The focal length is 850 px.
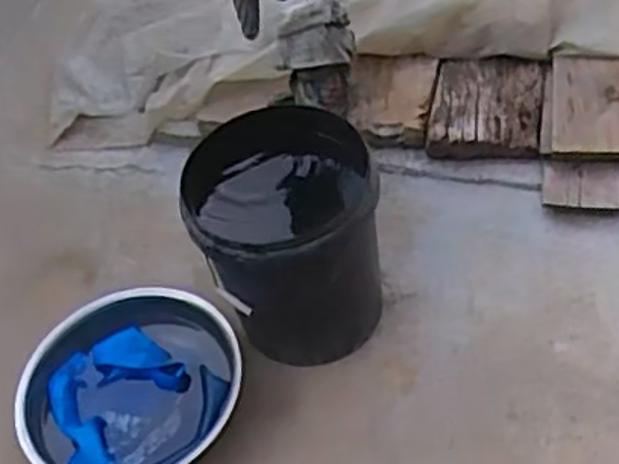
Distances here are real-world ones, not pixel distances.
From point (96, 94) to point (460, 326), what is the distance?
97.3 centimetres

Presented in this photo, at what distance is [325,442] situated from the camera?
4.414ft

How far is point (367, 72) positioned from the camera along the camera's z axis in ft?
5.757

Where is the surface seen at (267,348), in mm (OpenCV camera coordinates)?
(-69, 191, 1404)

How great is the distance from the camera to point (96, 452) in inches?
51.05

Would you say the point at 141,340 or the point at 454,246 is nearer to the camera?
the point at 141,340

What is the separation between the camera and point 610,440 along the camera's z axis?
130.3 centimetres

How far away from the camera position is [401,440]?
1.327 meters

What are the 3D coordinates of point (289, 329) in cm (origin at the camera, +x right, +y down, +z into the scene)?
(-3.3, 15.7, 137.1)

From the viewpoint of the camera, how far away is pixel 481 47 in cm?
172.3

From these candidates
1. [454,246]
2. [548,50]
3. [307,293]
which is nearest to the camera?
[307,293]

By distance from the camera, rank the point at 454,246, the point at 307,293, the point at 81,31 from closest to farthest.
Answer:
the point at 307,293 < the point at 454,246 < the point at 81,31

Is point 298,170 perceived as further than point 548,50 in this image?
No

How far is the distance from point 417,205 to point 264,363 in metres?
0.446

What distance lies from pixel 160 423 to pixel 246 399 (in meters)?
0.141

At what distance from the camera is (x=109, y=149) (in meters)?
1.800

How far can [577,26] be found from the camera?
1721mm

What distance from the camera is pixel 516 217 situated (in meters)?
1.571

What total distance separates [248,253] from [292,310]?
18.3cm

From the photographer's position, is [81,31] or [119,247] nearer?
[119,247]

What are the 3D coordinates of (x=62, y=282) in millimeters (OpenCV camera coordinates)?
(-450, 93, 1545)

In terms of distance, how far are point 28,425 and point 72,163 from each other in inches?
26.17

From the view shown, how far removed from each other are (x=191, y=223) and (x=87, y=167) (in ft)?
1.984
